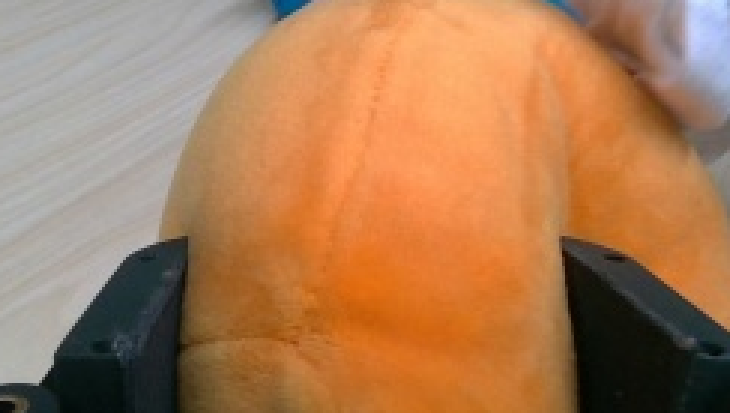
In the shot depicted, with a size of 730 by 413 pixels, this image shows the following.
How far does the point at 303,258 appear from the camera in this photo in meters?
0.078

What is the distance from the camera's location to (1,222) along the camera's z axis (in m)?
0.210

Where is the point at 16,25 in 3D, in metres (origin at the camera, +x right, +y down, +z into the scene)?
(-0.176, -0.092, 0.320)

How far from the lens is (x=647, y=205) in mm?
98

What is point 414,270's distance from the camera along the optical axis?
7.8cm

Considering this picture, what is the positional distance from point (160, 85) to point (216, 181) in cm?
21.7

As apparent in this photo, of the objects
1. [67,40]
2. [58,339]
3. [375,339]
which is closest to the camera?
[375,339]

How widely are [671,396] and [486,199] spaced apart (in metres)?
0.030

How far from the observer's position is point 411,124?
0.086 metres

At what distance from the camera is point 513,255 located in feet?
0.272

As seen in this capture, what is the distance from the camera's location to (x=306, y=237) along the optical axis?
0.259 feet

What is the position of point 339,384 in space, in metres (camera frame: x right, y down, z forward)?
(-0.003, 0.020, 0.073)

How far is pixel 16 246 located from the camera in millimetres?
203

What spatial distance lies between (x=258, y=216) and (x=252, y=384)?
0.83 inches

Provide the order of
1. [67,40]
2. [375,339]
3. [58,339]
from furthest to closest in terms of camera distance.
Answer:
[67,40] > [58,339] > [375,339]

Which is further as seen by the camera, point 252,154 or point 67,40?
point 67,40

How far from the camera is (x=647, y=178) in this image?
0.322ft

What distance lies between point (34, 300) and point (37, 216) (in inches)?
1.56

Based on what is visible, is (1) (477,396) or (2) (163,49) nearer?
(1) (477,396)

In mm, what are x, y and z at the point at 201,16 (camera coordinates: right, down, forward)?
(-87, -100, 343)
